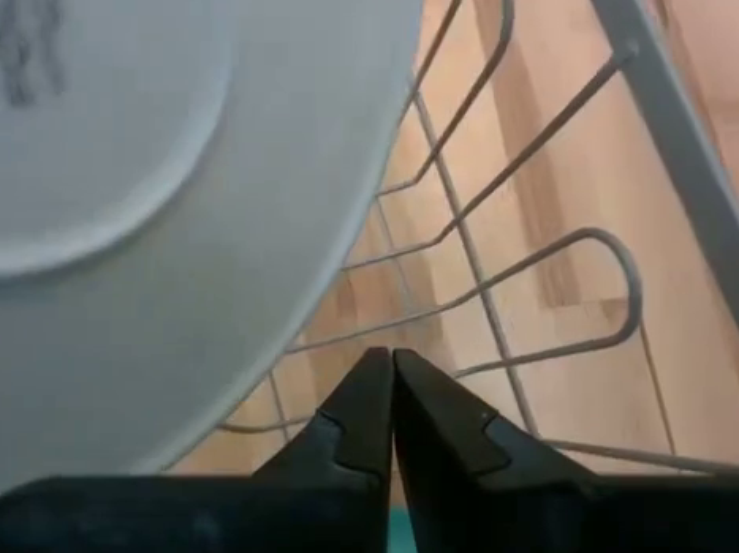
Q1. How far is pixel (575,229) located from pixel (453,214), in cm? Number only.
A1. 5.4

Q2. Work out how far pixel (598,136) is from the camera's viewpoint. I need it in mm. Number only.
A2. 238

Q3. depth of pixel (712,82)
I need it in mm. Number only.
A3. 245

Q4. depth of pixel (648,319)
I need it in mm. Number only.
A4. 222

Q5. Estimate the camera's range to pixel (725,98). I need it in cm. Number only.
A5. 24.3

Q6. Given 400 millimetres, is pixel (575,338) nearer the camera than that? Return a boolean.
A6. True

